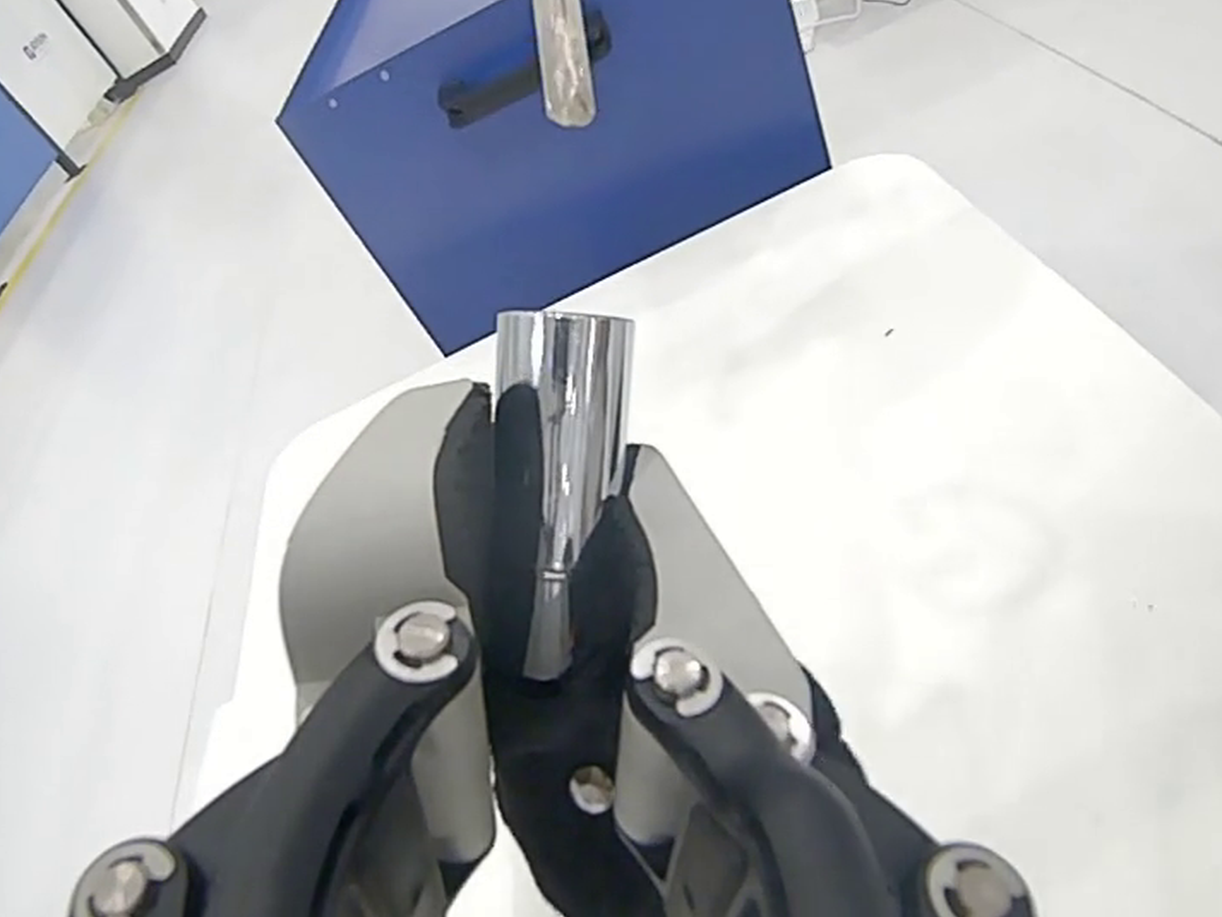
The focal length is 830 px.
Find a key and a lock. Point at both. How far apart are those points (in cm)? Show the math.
Key: pixel (561, 55), depth ≈ 13.8 cm
Lock: pixel (561, 405), depth ≈ 11.0 cm
Gap across the image ≈ 6.1 cm
Depth gap = 13.8 - 11.0 = 2.8 cm
Distance = √(gap across the image² + depth gap²) = √(6.1² + 2.8²) = 6.7 cm
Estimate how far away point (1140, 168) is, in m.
1.34
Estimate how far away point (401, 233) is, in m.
0.72
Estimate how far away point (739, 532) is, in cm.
46.9
